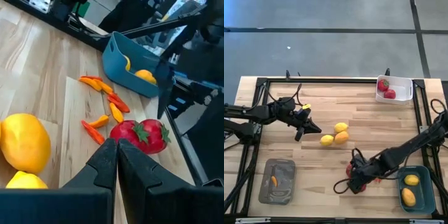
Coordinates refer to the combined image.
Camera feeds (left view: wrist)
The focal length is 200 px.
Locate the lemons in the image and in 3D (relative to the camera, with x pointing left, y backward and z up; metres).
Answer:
[25, 142], at (0.097, -0.220, -0.035)

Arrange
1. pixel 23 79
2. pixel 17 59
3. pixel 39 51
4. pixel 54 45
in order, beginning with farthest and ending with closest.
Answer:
pixel 54 45 > pixel 39 51 > pixel 17 59 > pixel 23 79

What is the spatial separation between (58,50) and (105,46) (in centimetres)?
17.7

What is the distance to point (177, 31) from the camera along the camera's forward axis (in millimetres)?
618

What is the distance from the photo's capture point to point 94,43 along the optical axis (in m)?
0.60

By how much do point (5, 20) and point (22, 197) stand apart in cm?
51.2

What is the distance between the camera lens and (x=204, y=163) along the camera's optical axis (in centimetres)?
218.9

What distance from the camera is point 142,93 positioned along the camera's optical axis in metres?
0.57

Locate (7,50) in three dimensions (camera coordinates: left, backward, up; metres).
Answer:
(0.201, -0.375, 0.118)

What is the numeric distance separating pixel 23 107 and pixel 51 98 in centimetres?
6.0

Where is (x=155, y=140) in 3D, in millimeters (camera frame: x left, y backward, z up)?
(-78, -374, -53)

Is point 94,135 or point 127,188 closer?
point 127,188

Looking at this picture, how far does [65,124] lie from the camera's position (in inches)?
13.36

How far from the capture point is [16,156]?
21.7 cm

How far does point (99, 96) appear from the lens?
0.45 metres

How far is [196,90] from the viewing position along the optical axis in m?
0.82

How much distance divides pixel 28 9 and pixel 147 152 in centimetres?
46.3

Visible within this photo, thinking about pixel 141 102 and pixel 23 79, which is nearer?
pixel 23 79
